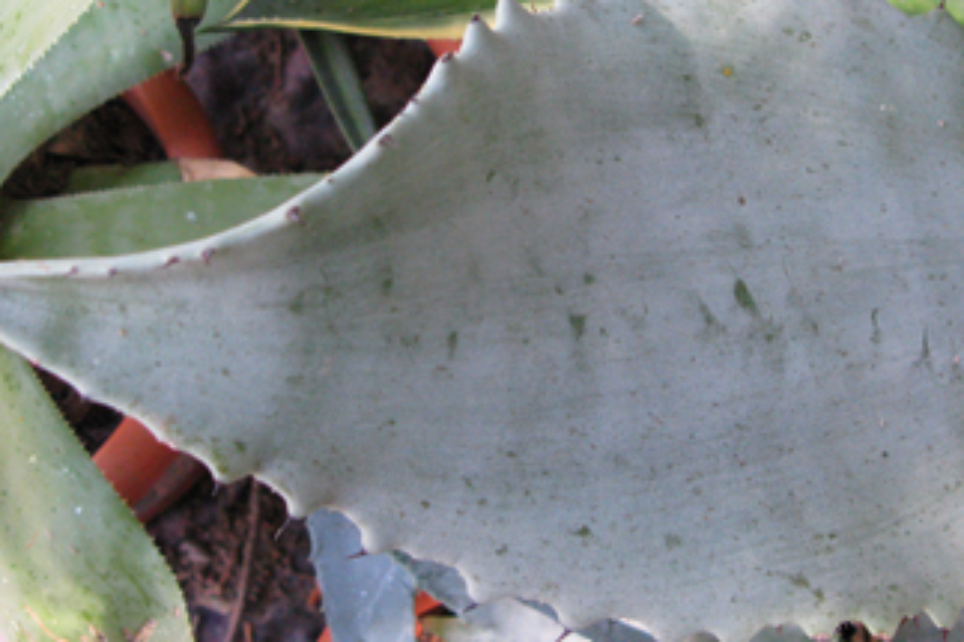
The terracotta pot at (132, 437) — depth? A rough figure will do.
Close to 42 centimetres.
Estimate how far from the lens the green leaf at (138, 216) is. A rough figure will do.
Maybe 36 centimetres.
distance camera the large agave leaf at (96, 46)
A rough figure will do.
Somewhere near 37 centimetres.
Would the spot at pixel (840, 156) be farther from the viewpoint than the spot at pixel (493, 100)? Return a boolean.
True
